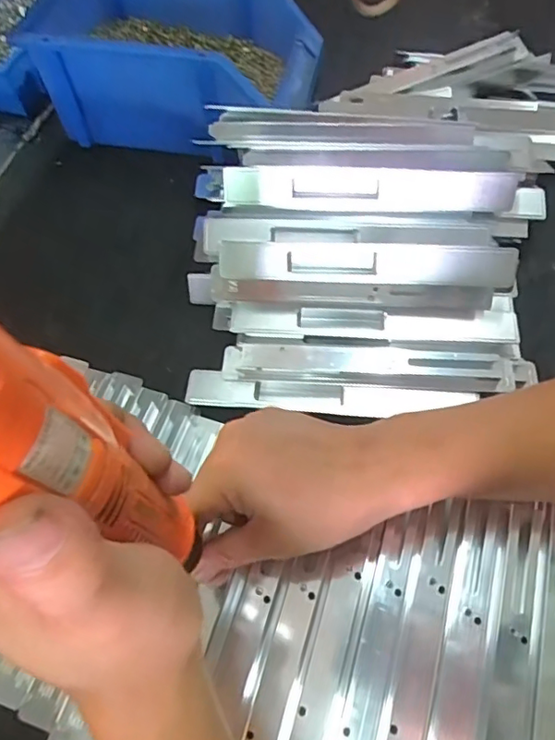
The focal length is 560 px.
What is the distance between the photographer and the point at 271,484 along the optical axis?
29.4 cm

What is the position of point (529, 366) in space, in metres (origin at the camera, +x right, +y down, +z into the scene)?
(0.188, -0.003, 0.414)

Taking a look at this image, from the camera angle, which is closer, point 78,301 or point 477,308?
point 477,308

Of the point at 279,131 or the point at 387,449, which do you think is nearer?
the point at 387,449

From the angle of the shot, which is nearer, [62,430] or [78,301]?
[62,430]

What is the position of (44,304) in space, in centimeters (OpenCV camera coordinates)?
(-19.0, -5.4, 45.5)

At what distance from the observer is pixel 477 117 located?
1.507 ft

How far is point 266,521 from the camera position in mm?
303

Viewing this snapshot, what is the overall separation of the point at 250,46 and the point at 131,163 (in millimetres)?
168

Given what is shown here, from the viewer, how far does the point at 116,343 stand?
438mm

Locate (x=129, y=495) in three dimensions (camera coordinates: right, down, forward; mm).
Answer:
(-50, 43, 192)

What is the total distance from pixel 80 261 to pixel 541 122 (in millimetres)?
421

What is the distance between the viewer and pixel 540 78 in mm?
512

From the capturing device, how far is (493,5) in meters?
0.615

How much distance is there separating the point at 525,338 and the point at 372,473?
213 mm

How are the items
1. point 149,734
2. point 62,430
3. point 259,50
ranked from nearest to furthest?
point 62,430 < point 149,734 < point 259,50

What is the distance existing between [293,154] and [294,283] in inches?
3.56

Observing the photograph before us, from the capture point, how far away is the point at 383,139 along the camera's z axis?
1.250 ft

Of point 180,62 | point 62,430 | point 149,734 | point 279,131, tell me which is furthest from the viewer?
point 180,62

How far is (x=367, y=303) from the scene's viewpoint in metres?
0.407

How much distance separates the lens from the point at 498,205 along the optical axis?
0.394 meters

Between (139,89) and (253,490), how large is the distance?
0.366 m

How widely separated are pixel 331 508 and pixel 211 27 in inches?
19.83
